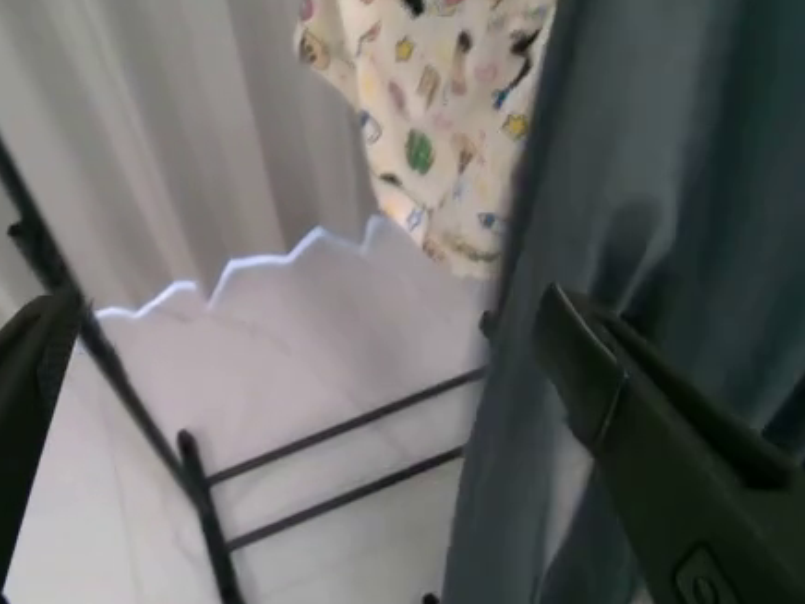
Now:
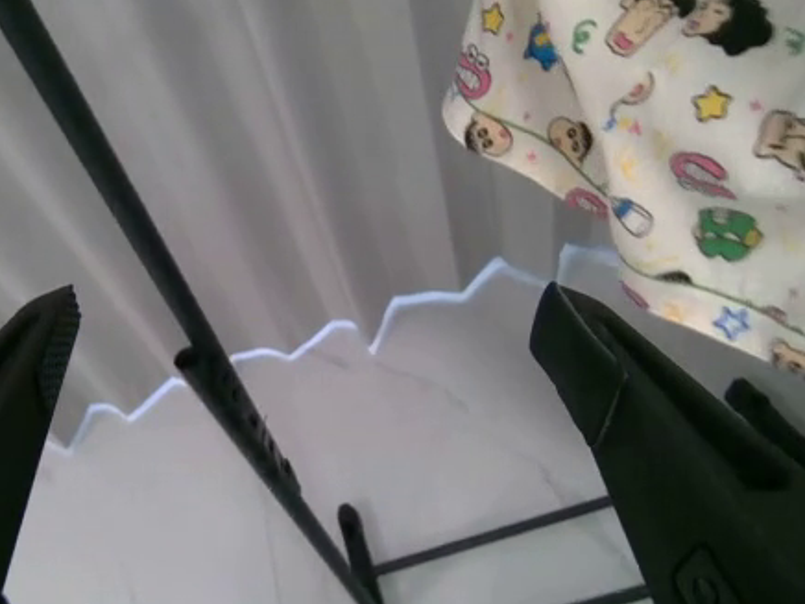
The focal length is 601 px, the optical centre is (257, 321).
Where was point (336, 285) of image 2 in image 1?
[177, 246]
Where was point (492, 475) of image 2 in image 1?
[306, 397]
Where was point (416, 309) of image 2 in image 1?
[249, 271]
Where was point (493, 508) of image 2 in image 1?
[307, 423]
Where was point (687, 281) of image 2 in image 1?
[397, 184]
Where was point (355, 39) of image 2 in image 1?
[183, 21]
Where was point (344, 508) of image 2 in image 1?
[182, 433]
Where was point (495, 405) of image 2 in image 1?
[311, 343]
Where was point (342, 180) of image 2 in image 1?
[178, 147]
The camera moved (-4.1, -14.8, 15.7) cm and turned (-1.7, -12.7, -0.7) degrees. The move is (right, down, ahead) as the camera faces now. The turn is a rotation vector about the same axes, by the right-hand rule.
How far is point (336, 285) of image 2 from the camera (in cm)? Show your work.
In image 1: (177, 246)
Lens distortion: small
With the camera's turn undone = (177, 246) rotated by (1.7, 12.7, 0.7) degrees = (312, 228)
Shift in y = 228 - 285 = -57 px
Pixels from centre = 228 - 321 = -93 px
Depth = (focal length * move down - pixels from centre * move ahead) / shift = (601 * (-14.8) - (-93) * 15.7) / (-57) = (-8894.8 - (-1460.1)) / (-57) = -7434.7 / (-57) = 130.4 cm
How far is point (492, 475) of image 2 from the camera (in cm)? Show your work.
In image 1: (306, 397)
Lens distortion: small
With the camera's turn undone = (306, 397) rotated by (1.7, 12.7, 0.7) degrees = (444, 383)
Shift in y = 383 - 475 = -92 px
Pixels from centre = 383 - 321 = 62 px
Depth = (focal length * move down - pixels from centre * move ahead) / shift = (601 * (-14.8) - 62 * 15.7) / (-92) = (-8894.8 - 973.4) / (-92) = -9868.2 / (-92) = 107.3 cm
